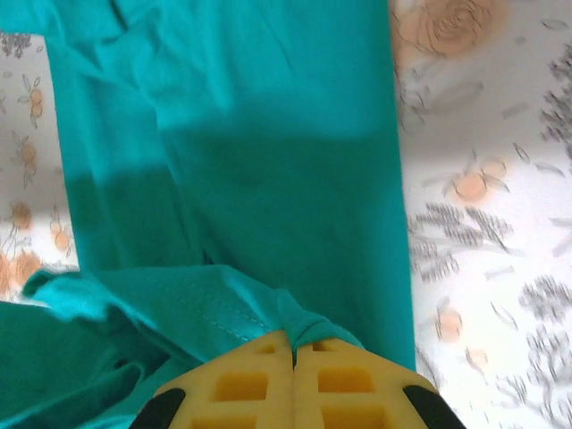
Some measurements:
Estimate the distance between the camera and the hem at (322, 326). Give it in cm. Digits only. 9
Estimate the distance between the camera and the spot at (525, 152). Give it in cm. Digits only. 14
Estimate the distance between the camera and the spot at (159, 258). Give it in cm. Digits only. 19
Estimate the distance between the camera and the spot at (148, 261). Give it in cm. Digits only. 19
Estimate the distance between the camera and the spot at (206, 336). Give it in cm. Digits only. 11
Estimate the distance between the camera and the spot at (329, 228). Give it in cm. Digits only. 16
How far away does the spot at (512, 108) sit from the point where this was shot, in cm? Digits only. 14
